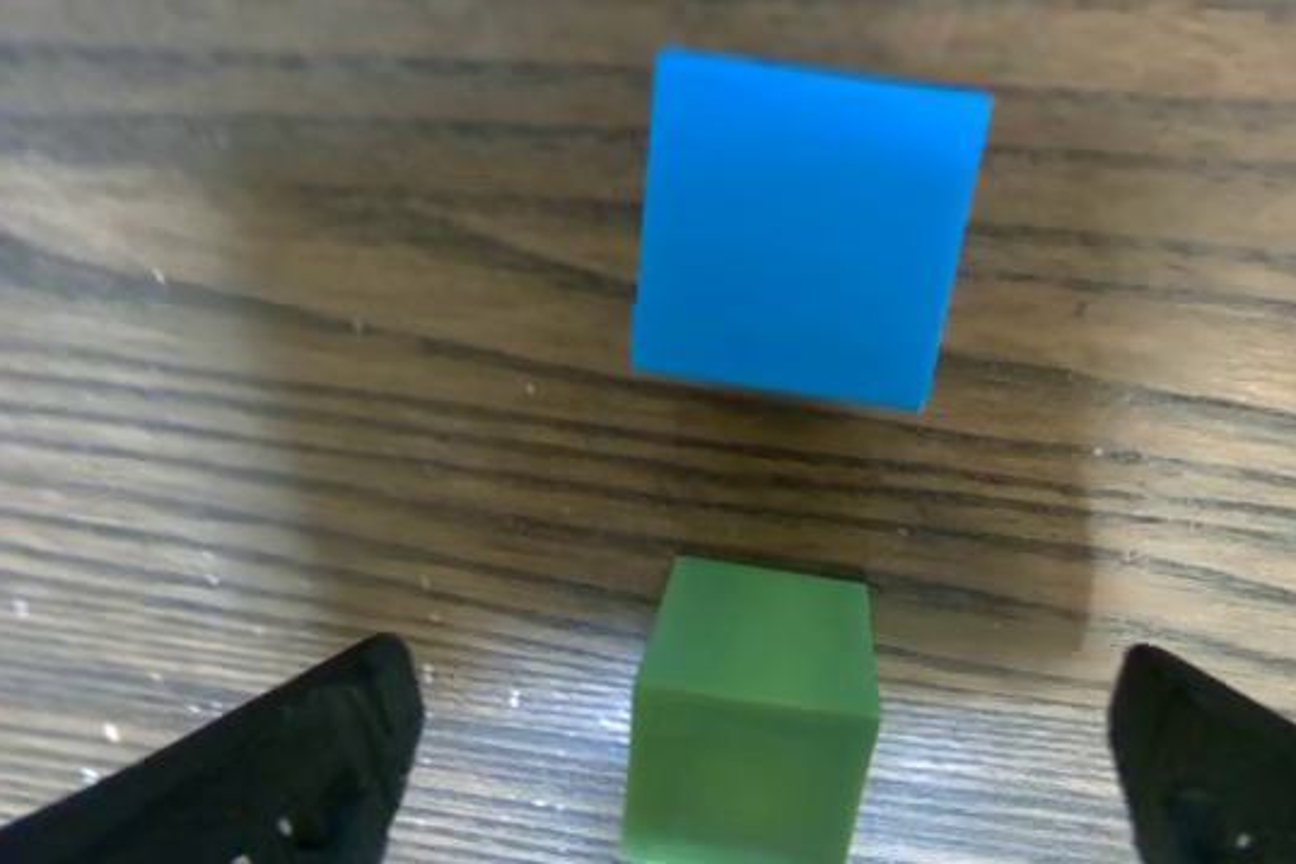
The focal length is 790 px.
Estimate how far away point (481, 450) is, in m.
0.101
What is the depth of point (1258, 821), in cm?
6.9
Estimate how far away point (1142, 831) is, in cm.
9.0
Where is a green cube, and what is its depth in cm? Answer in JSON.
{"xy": [751, 717], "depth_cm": 8.3}
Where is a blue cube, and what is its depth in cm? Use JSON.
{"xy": [812, 225], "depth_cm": 6.5}
